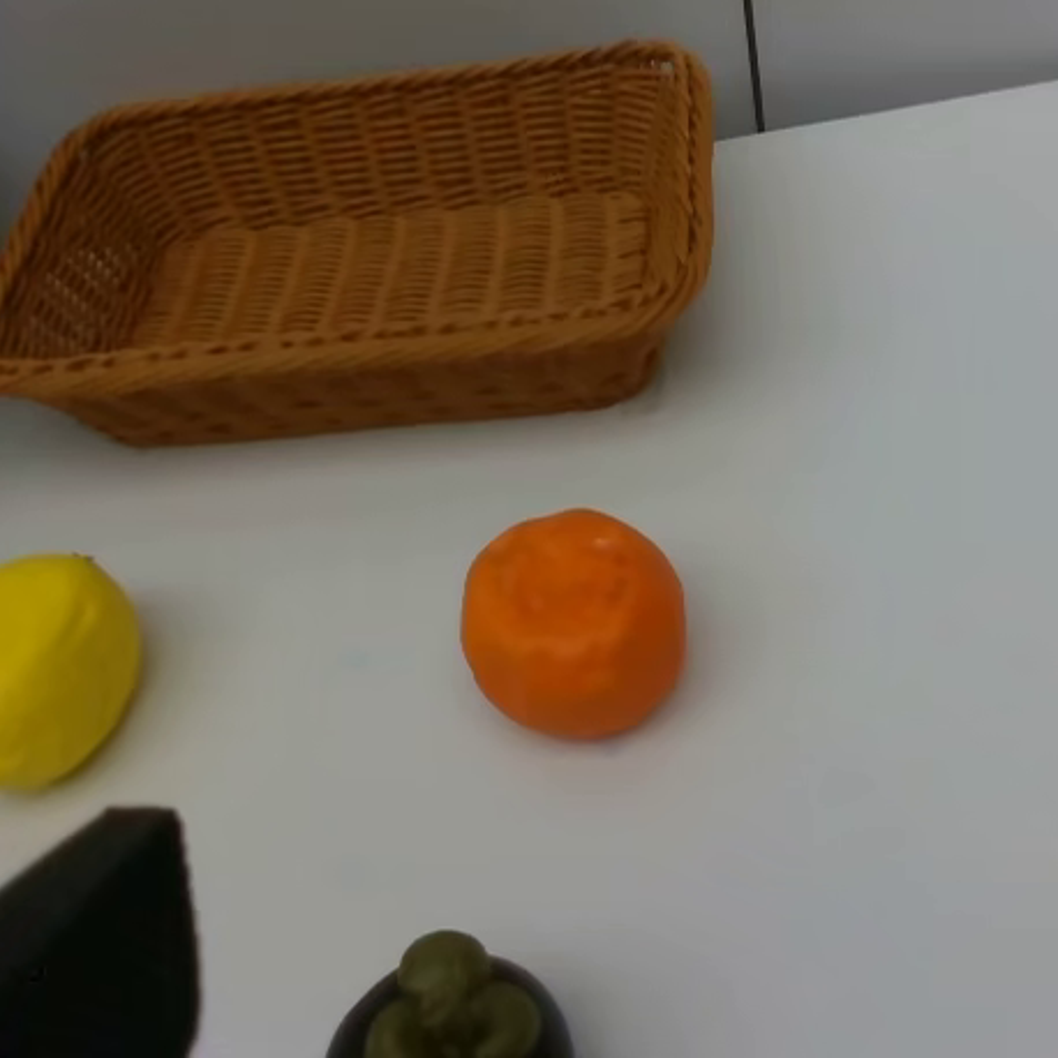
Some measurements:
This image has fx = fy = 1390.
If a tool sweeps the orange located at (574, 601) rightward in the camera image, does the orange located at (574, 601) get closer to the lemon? no
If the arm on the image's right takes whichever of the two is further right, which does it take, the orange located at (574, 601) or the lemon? the orange
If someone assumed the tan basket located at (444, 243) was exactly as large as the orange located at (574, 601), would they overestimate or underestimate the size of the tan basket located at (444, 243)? underestimate
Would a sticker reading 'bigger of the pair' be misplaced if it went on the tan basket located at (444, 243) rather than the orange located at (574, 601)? no
